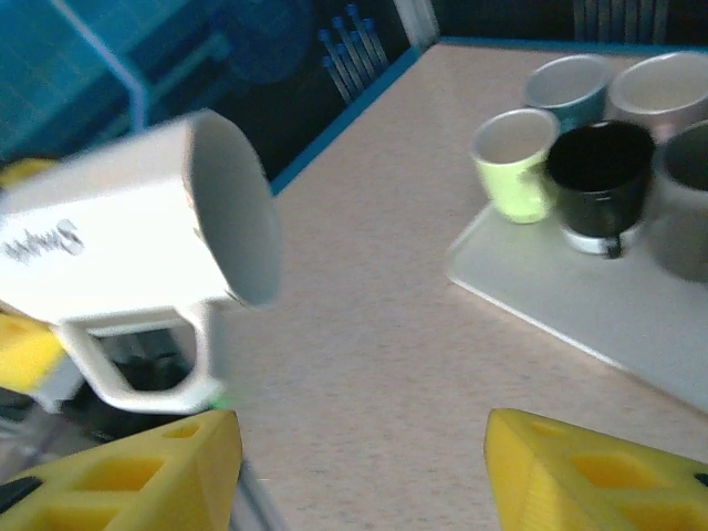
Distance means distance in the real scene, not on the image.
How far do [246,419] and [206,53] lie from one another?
53.9 cm

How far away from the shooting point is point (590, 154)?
0.404m

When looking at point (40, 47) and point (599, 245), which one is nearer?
point (599, 245)

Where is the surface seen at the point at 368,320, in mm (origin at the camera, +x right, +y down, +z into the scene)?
(16, 59, 511)

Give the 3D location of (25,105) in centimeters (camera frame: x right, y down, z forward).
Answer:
(-42.7, -21.3, 55.6)

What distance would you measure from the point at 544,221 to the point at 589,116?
114mm

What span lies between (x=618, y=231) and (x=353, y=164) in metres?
0.432

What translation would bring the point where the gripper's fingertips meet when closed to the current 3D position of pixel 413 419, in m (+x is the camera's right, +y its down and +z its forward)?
(0.054, 0.110, 0.324)

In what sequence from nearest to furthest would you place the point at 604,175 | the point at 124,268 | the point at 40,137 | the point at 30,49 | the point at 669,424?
the point at 124,268 → the point at 669,424 → the point at 604,175 → the point at 30,49 → the point at 40,137

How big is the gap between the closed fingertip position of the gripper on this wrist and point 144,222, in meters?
0.106

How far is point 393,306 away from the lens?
0.508 metres

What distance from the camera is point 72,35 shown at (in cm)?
55.5

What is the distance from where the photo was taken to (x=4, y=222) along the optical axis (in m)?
0.162

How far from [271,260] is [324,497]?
0.992ft

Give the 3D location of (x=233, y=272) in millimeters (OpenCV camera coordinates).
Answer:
(-47, 1, 167)

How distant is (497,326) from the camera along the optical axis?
1.426ft

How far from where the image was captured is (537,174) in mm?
412

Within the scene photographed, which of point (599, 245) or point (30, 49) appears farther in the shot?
point (30, 49)

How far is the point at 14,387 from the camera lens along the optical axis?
0.171 m

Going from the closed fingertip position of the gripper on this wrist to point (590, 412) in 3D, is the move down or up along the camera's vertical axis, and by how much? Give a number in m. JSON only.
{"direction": "down", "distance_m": 0.083}

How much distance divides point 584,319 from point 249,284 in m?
0.340

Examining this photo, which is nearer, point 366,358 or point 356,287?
point 366,358

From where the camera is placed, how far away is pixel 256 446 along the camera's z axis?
479 mm

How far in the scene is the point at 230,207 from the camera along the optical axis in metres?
0.188

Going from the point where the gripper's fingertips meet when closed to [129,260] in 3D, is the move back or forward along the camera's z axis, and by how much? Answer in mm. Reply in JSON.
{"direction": "forward", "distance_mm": 61}

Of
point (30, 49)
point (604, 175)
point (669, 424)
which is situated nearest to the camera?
point (669, 424)

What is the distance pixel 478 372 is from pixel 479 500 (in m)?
0.112
